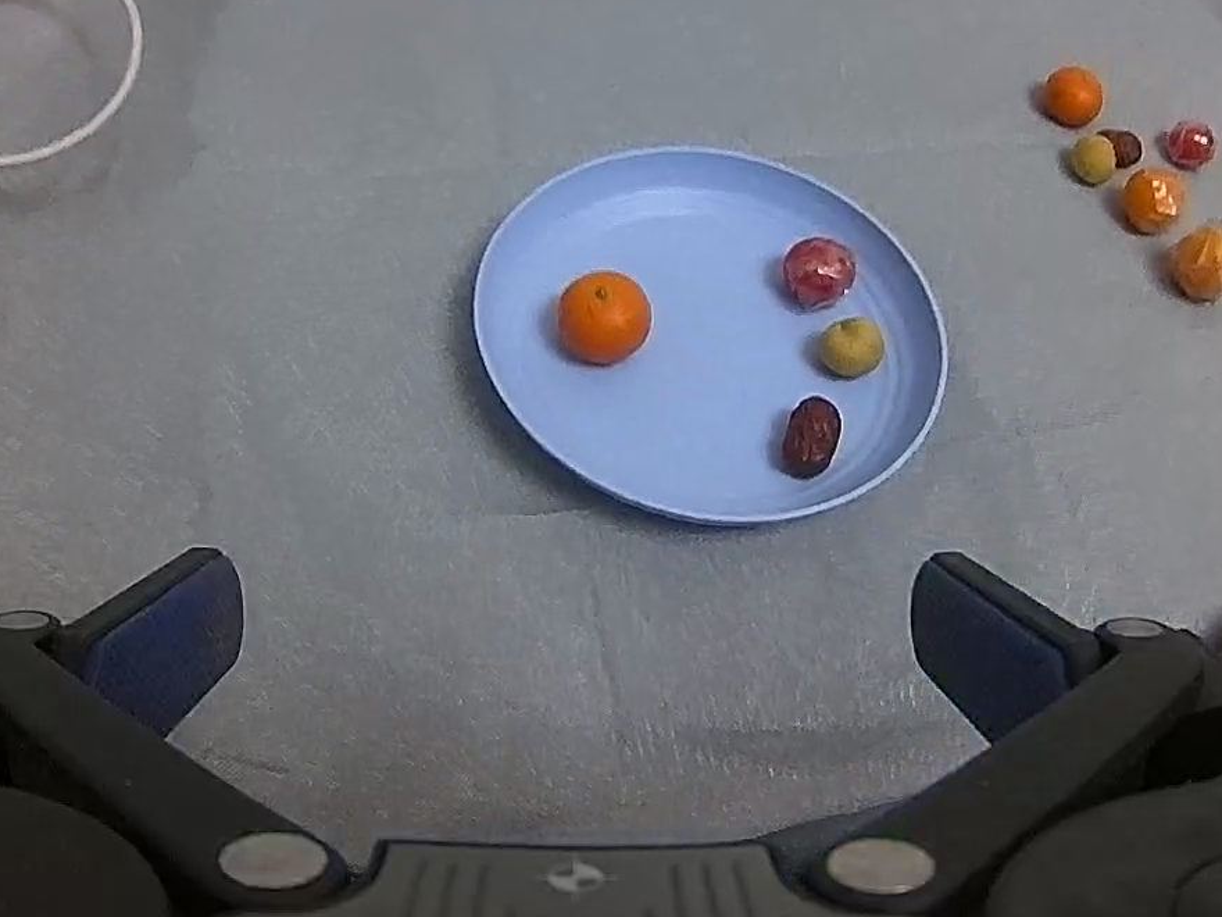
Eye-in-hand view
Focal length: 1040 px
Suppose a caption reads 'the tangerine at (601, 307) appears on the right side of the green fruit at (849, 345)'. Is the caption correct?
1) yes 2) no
2
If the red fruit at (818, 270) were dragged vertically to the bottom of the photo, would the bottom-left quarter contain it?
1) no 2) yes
1
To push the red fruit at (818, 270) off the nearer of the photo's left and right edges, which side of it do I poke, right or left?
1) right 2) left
2
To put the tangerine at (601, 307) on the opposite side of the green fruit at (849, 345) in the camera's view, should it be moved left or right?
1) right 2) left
1
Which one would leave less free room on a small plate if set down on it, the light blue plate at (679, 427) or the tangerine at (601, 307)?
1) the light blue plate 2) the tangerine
1
